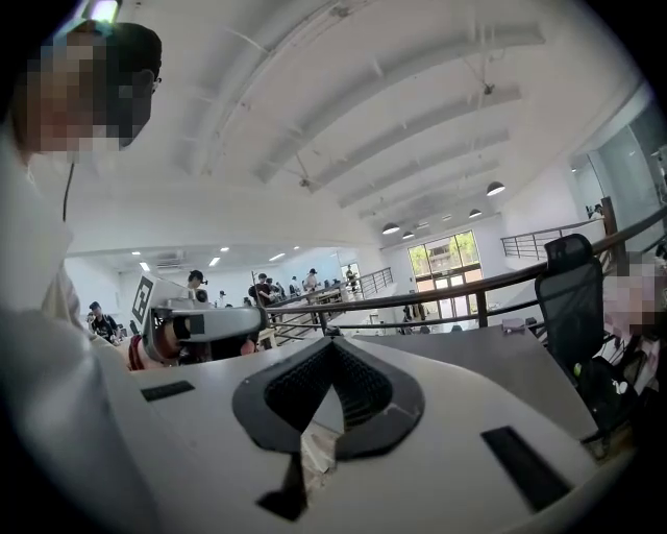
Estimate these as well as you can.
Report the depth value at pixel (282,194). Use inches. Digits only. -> 131
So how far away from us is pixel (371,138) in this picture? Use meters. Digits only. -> 2.64
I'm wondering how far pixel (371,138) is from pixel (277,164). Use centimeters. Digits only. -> 191
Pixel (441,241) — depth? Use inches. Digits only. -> 232
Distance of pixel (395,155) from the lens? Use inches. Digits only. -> 126
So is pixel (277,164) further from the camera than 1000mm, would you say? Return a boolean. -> True
